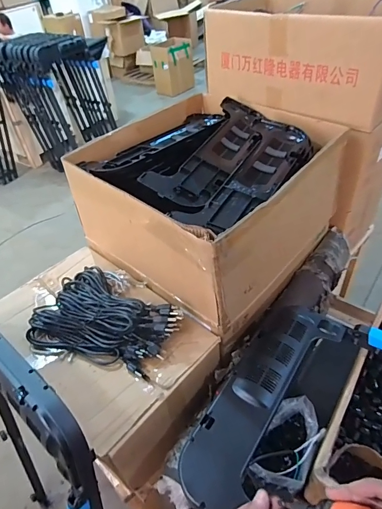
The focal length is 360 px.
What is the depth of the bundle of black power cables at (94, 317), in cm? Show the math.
Endpoints: (34, 309), (163, 344)
Physical span ~ 32.2 cm
Apparent span = sqrt((163 - 34)**2 + (344 - 309)**2) = 134 px
Depth = focal length * physical span / apparent span = 360 * 32.2 / 134 = 86.5 cm
